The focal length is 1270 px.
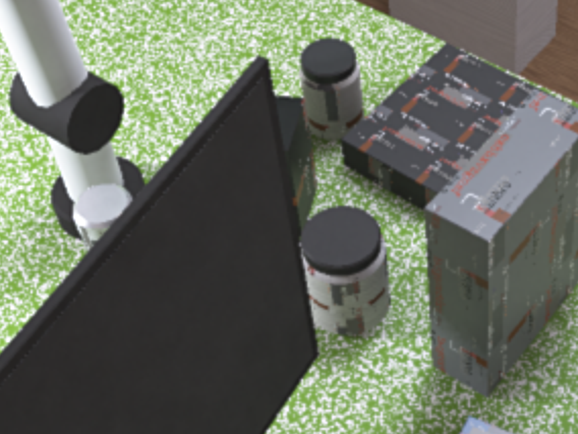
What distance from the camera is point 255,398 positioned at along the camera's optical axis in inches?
38.39

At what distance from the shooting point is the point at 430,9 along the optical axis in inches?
105.78

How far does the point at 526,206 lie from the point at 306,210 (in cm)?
32.8

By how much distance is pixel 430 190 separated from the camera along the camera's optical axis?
1229mm

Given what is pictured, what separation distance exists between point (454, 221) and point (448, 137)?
318 millimetres

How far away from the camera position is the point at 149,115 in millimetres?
1396

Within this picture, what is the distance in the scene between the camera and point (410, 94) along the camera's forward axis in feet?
4.315

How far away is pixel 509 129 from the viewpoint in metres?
1.020

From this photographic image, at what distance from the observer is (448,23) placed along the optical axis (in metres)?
2.677

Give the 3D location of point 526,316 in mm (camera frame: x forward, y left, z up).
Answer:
(1101, -208, -88)

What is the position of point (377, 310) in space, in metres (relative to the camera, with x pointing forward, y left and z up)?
(1.158, -0.081, -0.086)

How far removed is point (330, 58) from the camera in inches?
50.40

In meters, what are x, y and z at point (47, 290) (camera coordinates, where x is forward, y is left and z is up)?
(1.253, 0.234, -0.071)

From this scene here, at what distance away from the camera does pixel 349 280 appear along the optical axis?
3.641 ft
